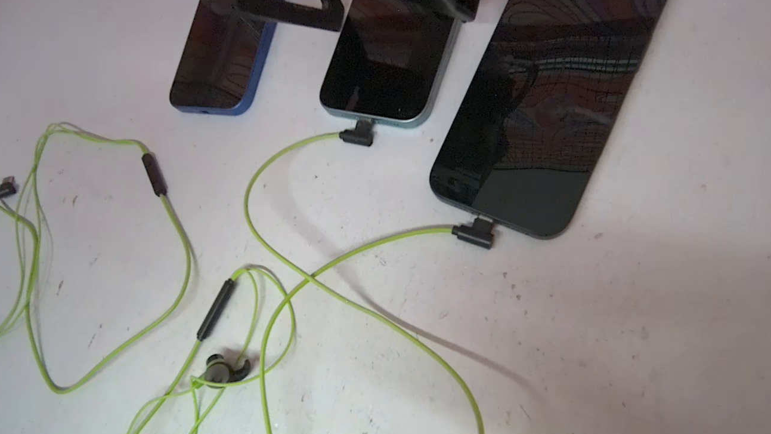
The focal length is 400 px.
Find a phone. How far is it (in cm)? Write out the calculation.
Position in the image: (535, 117)
Opposite edges: (491, 38), (623, 98)
Apparent span = sqrt((623 - 491)^2 + (98 - 38)^2) = 145 px
Physical span: about 7.3 cm
Distance = focal length * physical span / apparent span = 400 * 7.3 / 145 = 20.1 cm
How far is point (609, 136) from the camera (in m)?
0.19
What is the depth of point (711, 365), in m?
0.16
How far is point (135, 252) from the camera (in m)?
0.28
